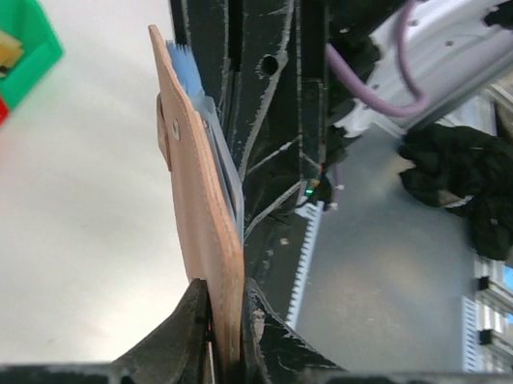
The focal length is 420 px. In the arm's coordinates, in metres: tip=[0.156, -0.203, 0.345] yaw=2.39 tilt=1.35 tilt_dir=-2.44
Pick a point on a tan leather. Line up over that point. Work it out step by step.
Tan leather: pixel (207, 232)
Going straight down, the gripper lands at: (79, 380)
Error right in the image ≈ -0.020 m, after correcting for the viewing angle (in raw pixels, the point is right of the landing spot)
Error up in the image ≈ 0.003 m
Image right, in the arm's axes = (cos(yaw), sin(yaw)) = (cos(2.39), sin(2.39)) = (-0.731, 0.683)
Image up, in the arm's axes = (-sin(yaw), cos(yaw)) = (-0.683, -0.731)
Move = error right · image right + error up · image up = -0.020 · (-0.731, 0.683) + 0.003 · (-0.683, -0.731) = (0.013, -0.016) m
Target = tip + move = (0.156, -0.203) + (0.013, -0.016) = (0.169, -0.219) m
Distance to move = √(0.013² + (-0.016)²) = 0.021 m
Lined up already (within 0.02 m)? 0.021 ≥ 0.02, so no
